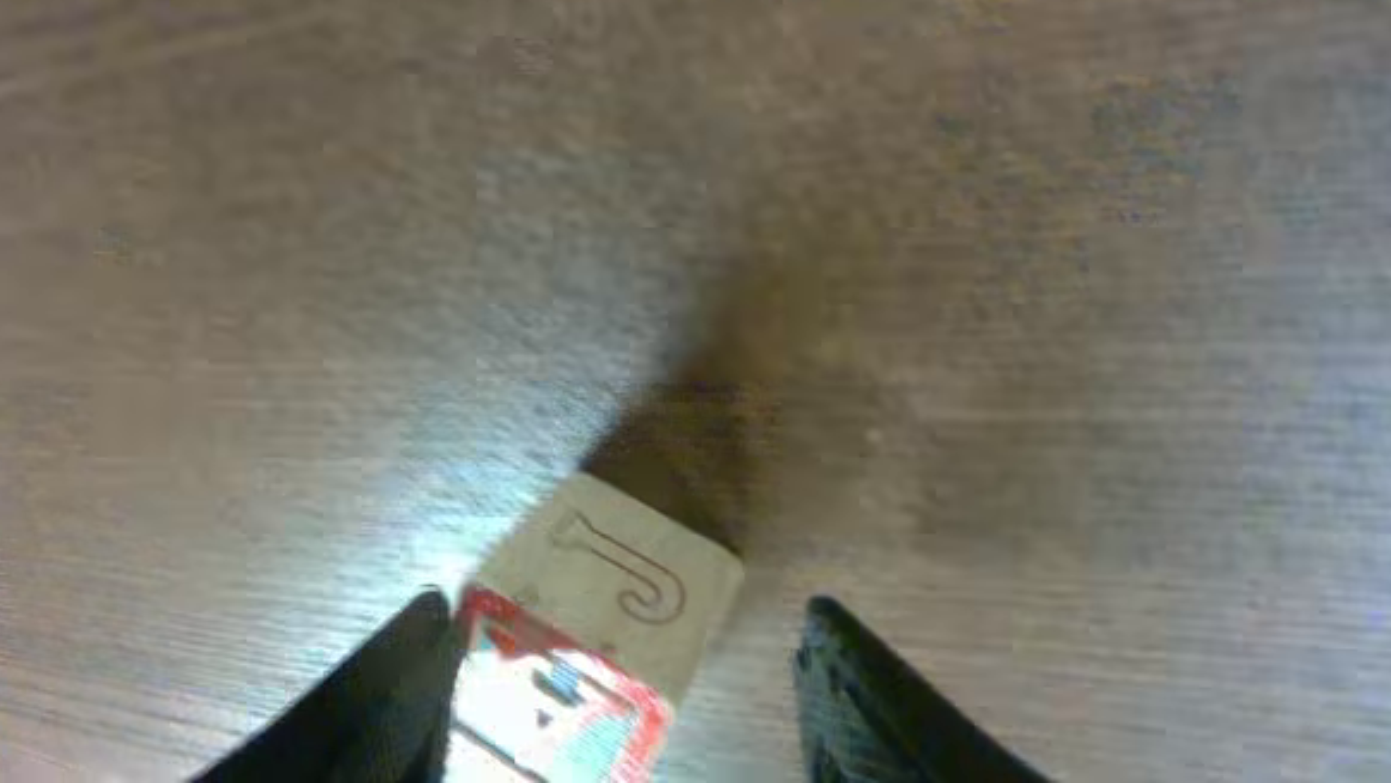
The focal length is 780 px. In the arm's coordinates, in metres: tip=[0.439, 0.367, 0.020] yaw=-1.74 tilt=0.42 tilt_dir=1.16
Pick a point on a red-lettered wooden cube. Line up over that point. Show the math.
Red-lettered wooden cube: pixel (635, 568)
Where the gripper would land: (621, 634)
Offset right in the image ≈ -0.002 m
Offset up in the image ≈ 0.003 m
Image right, in the arm's axes = (cos(yaw), sin(yaw)) = (cos(-1.74), sin(-1.74)) = (-0.168, -0.986)
Image up, in the arm's axes = (-sin(yaw), cos(yaw)) = (0.986, -0.168)
Move = offset right * image right + offset up * image up = -0.002 * (-0.168, -0.986) + 0.003 * (0.986, -0.168) = (0.003, 0.001) m
Target = tip + move = (0.439, 0.367) + (0.003, 0.001) = (0.442, 0.368) m
Distance to move = sqrt(0.003^2 + 0.001^2) = 0.003 m
Lined up to begin with (within 0.02 m)? 0.003 < 0.02, so yes
